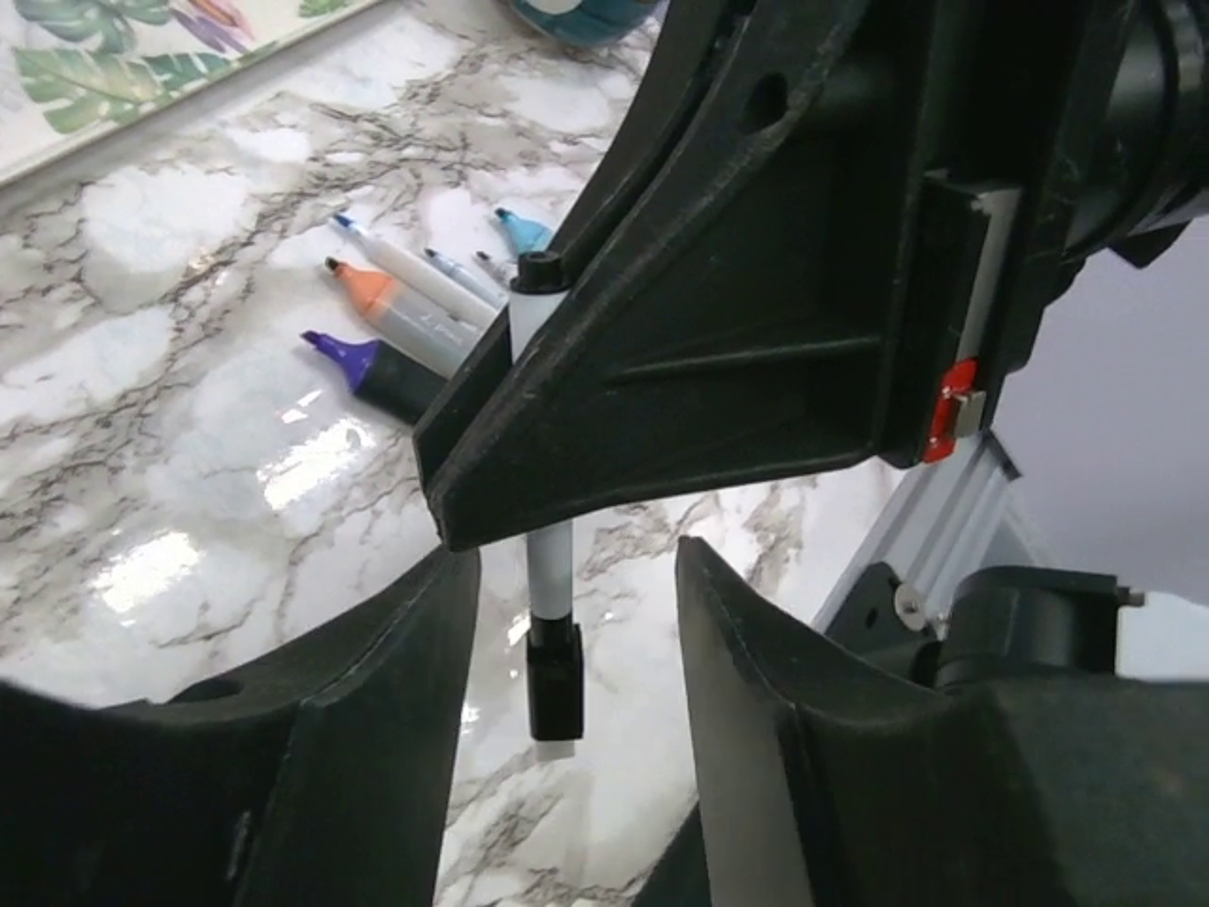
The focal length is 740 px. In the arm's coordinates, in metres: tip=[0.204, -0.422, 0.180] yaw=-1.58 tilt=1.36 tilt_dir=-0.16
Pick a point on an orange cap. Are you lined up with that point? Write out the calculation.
Orange cap: pixel (371, 288)
Going straight down, the gripper lands at: (344, 668)
Offset right in the image: about -0.017 m, after correcting for the viewing angle (in raw pixels, the point is right of the landing spot)
Offset up in the image: about 0.154 m
Image right, in the arm's axes = (cos(yaw), sin(yaw)) = (cos(-1.58), sin(-1.58)) = (-0.009, -1.000)
Image up, in the arm's axes = (-sin(yaw), cos(yaw)) = (1.000, -0.009)
Move = offset right * image right + offset up * image up = -0.017 * (-0.009, -1.000) + 0.154 * (1.000, -0.009) = (0.154, 0.016) m
Target = tip + move = (0.204, -0.422) + (0.154, 0.016) = (0.358, -0.406) m
Length of the move = sqrt(0.154^2 + 0.016^2) = 0.155 m
Lined up (within 0.02 m)? 0.155 >= 0.02, so no
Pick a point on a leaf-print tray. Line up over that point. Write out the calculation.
Leaf-print tray: pixel (89, 67)
Going straight down, the gripper lands at: (344, 668)
Offset right in the image: about -0.133 m
Offset up in the image: about 0.210 m
Image right, in the arm's axes = (cos(yaw), sin(yaw)) = (cos(-1.58), sin(-1.58)) = (-0.009, -1.000)
Image up, in the arm's axes = (-sin(yaw), cos(yaw)) = (1.000, -0.009)
Move = offset right * image right + offset up * image up = -0.133 * (-0.009, -1.000) + 0.210 * (1.000, -0.009) = (0.211, 0.131) m
Target = tip + move = (0.204, -0.422) + (0.211, 0.131) = (0.415, -0.291) m
Length of the move = sqrt(0.211^2 + 0.131^2) = 0.248 m
Lined up already (within 0.02 m)? 0.248 >= 0.02, so no
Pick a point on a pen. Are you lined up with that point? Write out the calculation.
Pen: pixel (388, 256)
Going straight down, the gripper lands at: (344, 668)
Offset right in the image: about -0.012 m, after correcting for the viewing angle (in raw pixels, the point is right of the landing spot)
Offset up in the image: about 0.175 m
Image right, in the arm's axes = (cos(yaw), sin(yaw)) = (cos(-1.58), sin(-1.58)) = (-0.009, -1.000)
Image up, in the arm's axes = (-sin(yaw), cos(yaw)) = (1.000, -0.009)
Move = offset right * image right + offset up * image up = -0.012 * (-0.009, -1.000) + 0.175 * (1.000, -0.009) = (0.175, 0.010) m
Target = tip + move = (0.204, -0.422) + (0.175, 0.010) = (0.379, -0.412) m
Length of the move = sqrt(0.175^2 + 0.010^2) = 0.175 m
Lined up (within 0.02 m)? 0.175 >= 0.02, so no
